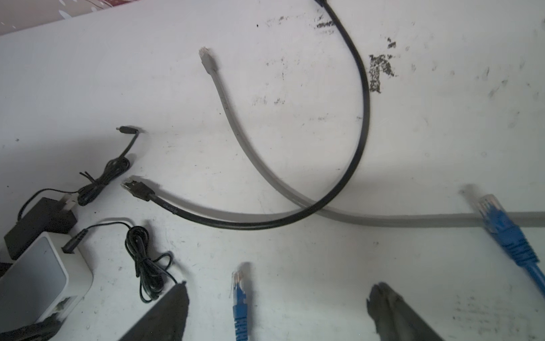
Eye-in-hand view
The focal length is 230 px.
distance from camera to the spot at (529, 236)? Roughly 14.7 centimeters from the viewpoint.
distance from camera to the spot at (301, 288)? Roughly 17.4 centimeters from the viewpoint.
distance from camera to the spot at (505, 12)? Roughly 21.0 centimeters from the viewpoint.
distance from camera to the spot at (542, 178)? Roughly 15.6 centimeters from the viewpoint.
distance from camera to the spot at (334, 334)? Roughly 15.8 centimeters from the viewpoint.
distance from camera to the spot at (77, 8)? Roughly 47.7 centimeters from the viewpoint.
